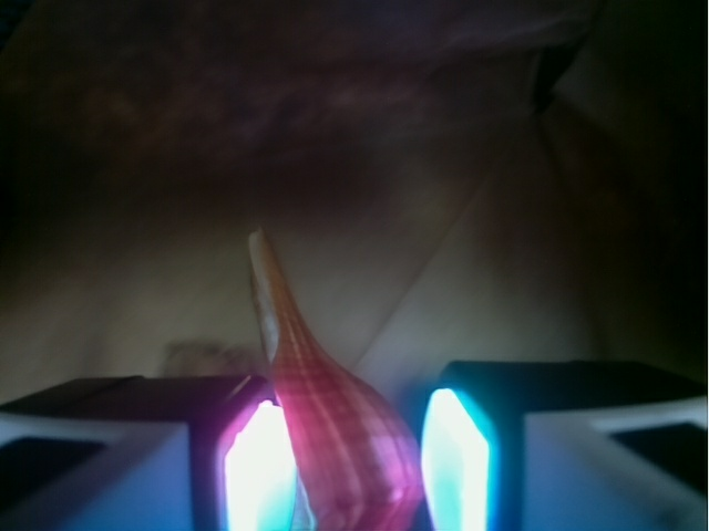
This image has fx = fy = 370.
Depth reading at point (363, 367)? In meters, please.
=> 0.080m.
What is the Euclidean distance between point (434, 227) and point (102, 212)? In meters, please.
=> 0.088m.
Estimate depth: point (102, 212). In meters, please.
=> 0.097m.
